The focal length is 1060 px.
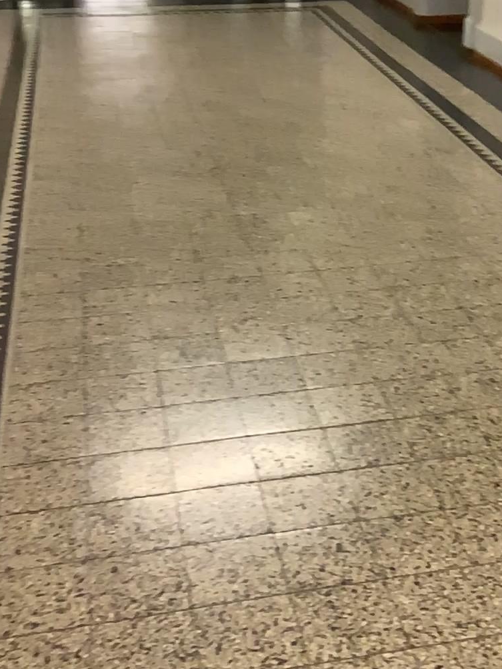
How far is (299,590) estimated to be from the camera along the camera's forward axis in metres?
2.22

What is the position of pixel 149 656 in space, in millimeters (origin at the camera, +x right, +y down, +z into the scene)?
(-190, 606, 2072)

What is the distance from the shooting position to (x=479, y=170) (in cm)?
455

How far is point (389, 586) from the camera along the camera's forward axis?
7.27 ft

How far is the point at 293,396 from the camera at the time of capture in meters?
2.91

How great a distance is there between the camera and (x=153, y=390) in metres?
2.96

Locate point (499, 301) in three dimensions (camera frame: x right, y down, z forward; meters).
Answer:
(0.81, -0.11, 3.42)

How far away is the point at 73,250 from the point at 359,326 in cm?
116

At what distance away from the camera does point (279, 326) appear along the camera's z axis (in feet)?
10.8

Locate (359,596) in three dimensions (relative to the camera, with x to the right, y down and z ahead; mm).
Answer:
(222, 533, 2193)

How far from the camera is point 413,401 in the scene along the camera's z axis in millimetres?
2872

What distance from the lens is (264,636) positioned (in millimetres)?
2104

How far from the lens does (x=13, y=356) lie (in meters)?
3.16
